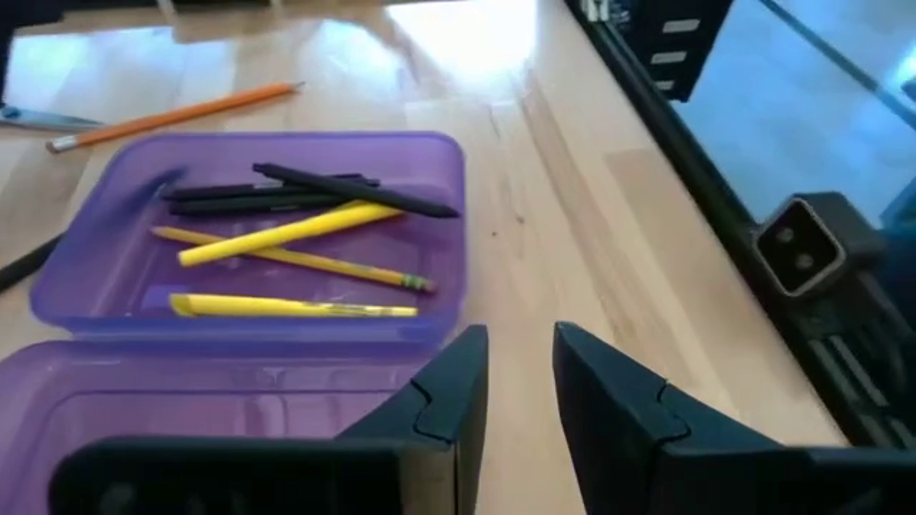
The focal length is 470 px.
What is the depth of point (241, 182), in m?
0.324
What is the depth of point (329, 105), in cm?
38.4
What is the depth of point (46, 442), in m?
0.219
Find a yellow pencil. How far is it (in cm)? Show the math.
Pixel: (341, 219)
Opposite edges: (179, 261), (387, 207)
Apparent size = sqrt((387 - 179)^2 + (261 - 207)^2) = 215 px
Actual size: about 12.5 cm
Distance = focal length * actual size / apparent size = 470 * 12.5 / 215 = 27.3 cm
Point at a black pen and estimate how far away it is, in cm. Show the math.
Pixel: (358, 192)
Opposite edges: (254, 169), (458, 214)
Apparent size = sqrt((458 - 254)^2 + (214 - 169)^2) = 209 px
Actual size: about 14.3 cm
Distance = focal length * actual size / apparent size = 470 * 14.3 / 209 = 32.2 cm
